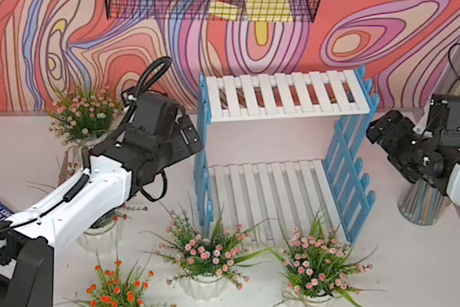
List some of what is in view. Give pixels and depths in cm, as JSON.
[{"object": "yellow sponge", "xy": [257, 10], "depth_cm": 85.0}]
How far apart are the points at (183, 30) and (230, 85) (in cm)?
27.2
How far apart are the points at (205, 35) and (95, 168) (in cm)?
58.2
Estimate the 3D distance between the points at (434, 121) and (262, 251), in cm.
33.4
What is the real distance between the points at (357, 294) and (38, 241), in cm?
53.1
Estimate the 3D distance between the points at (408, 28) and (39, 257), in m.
0.970
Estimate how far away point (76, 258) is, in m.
0.985
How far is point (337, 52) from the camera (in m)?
1.146
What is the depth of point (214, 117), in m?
0.846
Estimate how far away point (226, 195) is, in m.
1.059
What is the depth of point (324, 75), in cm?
91.2
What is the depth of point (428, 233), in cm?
102.5
